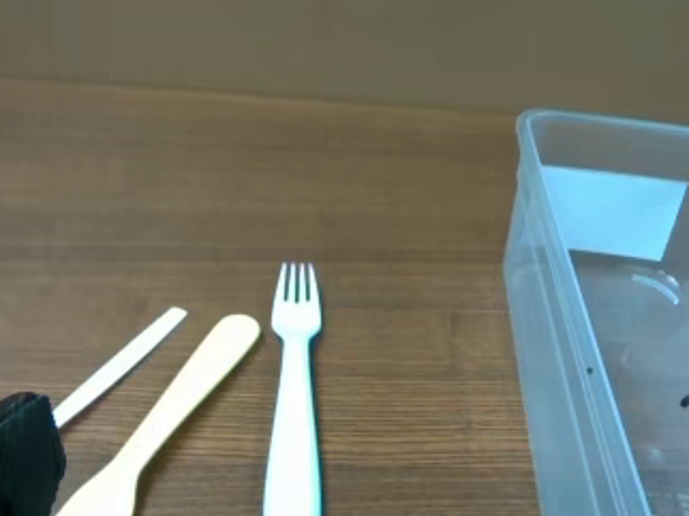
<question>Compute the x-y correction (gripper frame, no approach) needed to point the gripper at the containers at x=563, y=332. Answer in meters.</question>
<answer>Right 0.062 meters and down 0.087 meters.</answer>
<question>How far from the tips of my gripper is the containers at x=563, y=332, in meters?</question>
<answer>0.168 meters.</answer>
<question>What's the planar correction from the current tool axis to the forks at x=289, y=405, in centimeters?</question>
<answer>Left 4.6 centimeters and down 15.6 centimeters.</answer>
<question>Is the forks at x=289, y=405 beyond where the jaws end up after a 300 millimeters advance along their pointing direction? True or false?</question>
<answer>False.</answer>
